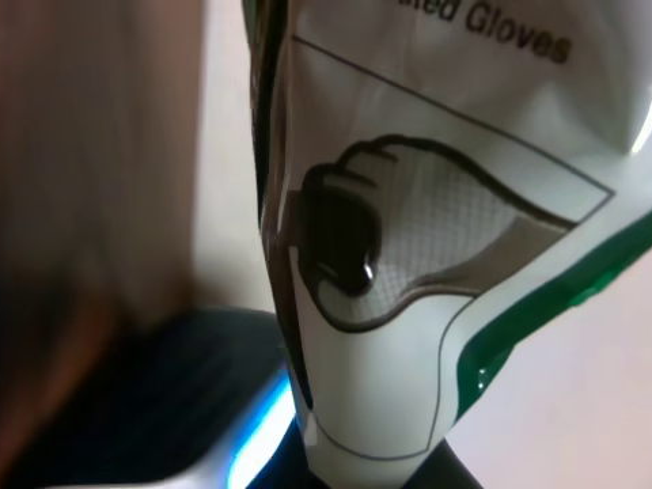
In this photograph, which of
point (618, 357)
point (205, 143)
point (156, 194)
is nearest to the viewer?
point (156, 194)

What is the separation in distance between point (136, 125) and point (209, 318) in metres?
0.09

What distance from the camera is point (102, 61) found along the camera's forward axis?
14.9 centimetres

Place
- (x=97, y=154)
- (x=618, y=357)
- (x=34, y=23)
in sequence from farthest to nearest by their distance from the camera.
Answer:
(x=618, y=357), (x=97, y=154), (x=34, y=23)

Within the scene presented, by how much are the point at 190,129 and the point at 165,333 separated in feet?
0.34

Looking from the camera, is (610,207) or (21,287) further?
(21,287)

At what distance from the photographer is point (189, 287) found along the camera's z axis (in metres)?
0.27

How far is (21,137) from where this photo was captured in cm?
12.2

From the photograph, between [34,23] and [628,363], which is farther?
[628,363]

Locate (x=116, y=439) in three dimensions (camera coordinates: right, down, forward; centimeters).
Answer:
(-6.8, 6.4, 14.8)

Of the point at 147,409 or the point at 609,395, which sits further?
the point at 609,395

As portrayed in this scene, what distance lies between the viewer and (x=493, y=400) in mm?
294

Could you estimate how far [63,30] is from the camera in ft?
0.42

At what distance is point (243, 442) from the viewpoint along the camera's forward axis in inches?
5.75

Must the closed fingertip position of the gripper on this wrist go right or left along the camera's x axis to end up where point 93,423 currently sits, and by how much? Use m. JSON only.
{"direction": "left", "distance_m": 0.085}

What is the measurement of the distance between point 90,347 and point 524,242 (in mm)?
172

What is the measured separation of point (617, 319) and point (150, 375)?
0.27 metres

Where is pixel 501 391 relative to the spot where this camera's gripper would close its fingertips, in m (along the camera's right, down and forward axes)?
(0.113, 0.066, 0.196)

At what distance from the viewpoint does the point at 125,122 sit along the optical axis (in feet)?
0.56

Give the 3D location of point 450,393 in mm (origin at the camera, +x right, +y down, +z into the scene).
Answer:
(17, 21, 60)

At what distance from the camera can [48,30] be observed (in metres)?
0.12

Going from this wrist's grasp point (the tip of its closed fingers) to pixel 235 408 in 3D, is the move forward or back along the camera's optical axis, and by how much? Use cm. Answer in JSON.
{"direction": "forward", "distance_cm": 6.4}

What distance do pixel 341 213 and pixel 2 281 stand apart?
0.378 ft

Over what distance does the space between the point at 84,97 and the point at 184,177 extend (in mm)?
89

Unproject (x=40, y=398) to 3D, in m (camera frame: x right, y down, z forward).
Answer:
(-0.093, 0.050, 0.149)

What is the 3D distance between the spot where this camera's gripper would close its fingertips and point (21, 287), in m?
0.10

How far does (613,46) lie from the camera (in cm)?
4.1
